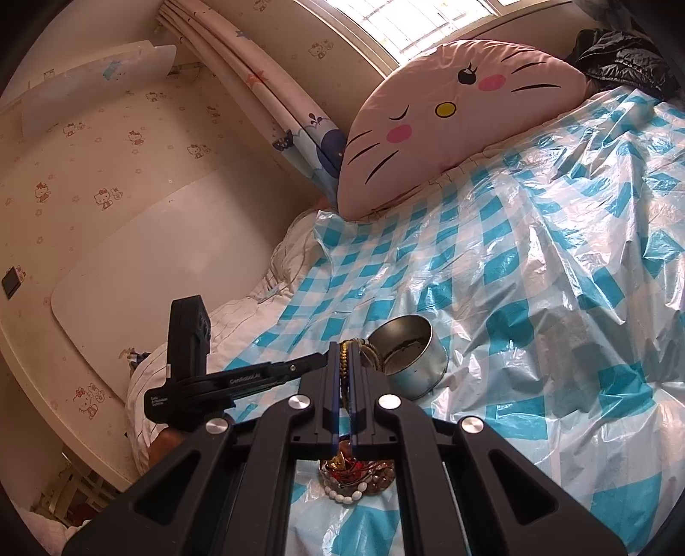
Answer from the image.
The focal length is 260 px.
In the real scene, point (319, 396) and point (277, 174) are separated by 1.475 m, point to point.
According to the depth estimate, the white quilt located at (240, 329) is 0.629 m from the camera.
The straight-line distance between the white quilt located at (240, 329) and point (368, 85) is 1.105 m.
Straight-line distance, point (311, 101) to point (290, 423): 1.272 m.
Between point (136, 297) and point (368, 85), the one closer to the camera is point (136, 297).
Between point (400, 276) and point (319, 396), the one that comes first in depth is point (319, 396).
